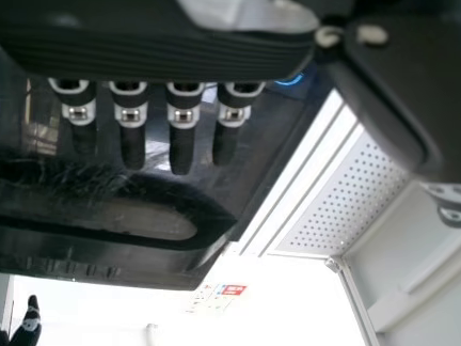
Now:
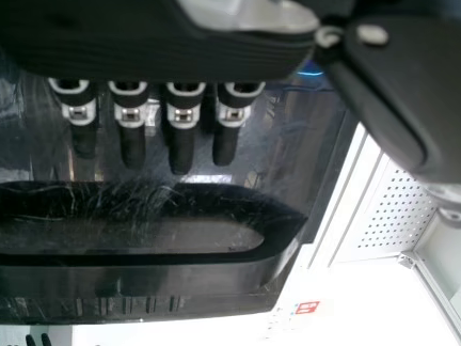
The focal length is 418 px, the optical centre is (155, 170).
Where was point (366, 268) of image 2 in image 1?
[295, 264]
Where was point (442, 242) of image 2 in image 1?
[369, 256]
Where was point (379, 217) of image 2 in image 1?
[315, 219]
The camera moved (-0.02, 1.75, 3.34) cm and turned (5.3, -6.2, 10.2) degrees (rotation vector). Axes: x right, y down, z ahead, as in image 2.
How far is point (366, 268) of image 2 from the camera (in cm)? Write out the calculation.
In image 1: (295, 264)
Lens distortion: too large to triangulate
Estimated depth ≈ 87.3 cm
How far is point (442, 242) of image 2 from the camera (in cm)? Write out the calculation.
In image 1: (369, 256)
Lens distortion: too large to triangulate
Estimated depth ≈ 77.9 cm
